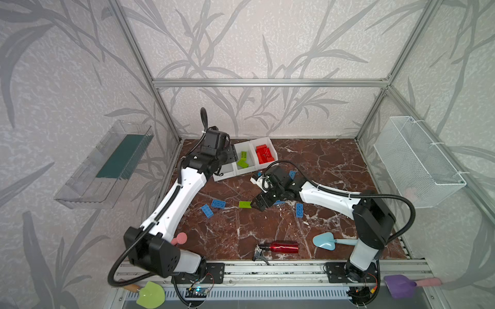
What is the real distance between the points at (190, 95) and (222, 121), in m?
0.230
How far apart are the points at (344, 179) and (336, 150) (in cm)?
21.3
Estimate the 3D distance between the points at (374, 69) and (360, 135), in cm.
42.8
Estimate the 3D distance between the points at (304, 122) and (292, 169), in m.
0.322
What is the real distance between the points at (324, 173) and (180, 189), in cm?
81.4
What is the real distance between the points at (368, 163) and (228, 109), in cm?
91.0
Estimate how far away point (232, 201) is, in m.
0.954
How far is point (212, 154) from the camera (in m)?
0.580
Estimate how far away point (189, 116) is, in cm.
113.4
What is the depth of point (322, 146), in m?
1.194
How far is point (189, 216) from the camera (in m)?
0.906
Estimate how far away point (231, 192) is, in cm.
98.1
